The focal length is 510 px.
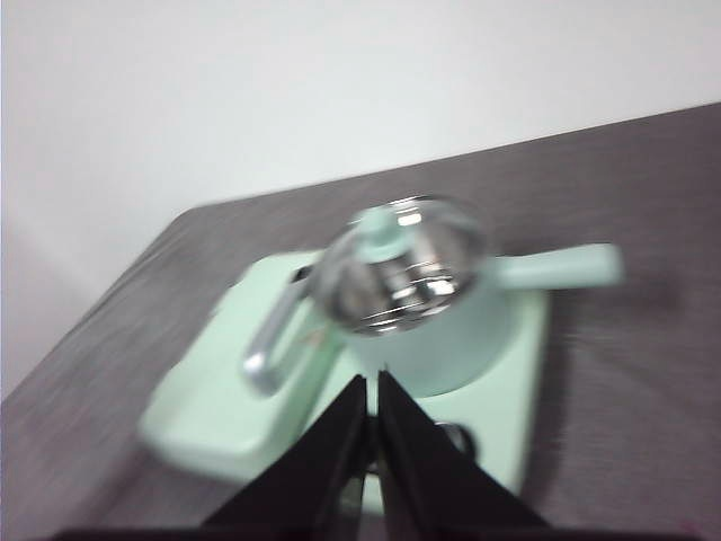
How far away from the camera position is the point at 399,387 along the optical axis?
112 millimetres

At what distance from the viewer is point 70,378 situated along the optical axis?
776mm

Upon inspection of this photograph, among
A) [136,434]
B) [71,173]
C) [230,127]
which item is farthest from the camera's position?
[71,173]

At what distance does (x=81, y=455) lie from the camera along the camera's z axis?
24.58 inches

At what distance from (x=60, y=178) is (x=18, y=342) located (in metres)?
0.504

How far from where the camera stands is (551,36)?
0.636 m

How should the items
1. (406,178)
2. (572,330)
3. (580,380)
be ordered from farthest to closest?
(406,178)
(572,330)
(580,380)

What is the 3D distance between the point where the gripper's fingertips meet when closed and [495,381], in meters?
0.293

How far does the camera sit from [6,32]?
0.916 metres

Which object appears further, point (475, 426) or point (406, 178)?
point (406, 178)

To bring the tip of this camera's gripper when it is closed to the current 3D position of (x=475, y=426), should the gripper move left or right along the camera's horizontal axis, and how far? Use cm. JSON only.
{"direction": "right", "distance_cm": 7.7}

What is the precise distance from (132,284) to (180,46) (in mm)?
427

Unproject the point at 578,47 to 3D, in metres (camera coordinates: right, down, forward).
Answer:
(0.260, -0.275, 0.635)

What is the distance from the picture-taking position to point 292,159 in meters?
0.923

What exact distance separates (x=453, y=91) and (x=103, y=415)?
0.650 meters

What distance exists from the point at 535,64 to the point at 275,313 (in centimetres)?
47.8

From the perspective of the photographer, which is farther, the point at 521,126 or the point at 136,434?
the point at 521,126

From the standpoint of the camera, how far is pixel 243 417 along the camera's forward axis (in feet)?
1.406

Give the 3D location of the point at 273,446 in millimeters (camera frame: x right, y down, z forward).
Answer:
(-78, 144, 412)

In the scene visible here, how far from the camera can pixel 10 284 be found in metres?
1.395

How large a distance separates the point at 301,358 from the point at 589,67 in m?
0.515

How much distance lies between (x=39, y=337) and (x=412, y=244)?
1401 millimetres

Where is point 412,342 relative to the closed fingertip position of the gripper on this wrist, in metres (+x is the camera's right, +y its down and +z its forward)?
(0.030, 0.023, 0.243)

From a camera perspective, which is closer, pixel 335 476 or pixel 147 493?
pixel 335 476

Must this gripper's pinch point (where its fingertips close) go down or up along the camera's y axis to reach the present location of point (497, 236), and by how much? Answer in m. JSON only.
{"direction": "up", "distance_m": 0.069}

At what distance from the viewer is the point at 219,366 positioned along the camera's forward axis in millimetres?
493

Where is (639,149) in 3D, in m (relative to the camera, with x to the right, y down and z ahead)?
(0.328, -0.146, 0.622)
